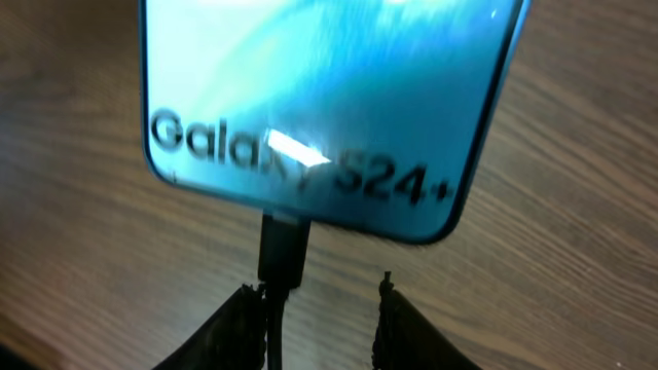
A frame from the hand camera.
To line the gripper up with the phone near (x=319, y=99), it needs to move 1mm left.
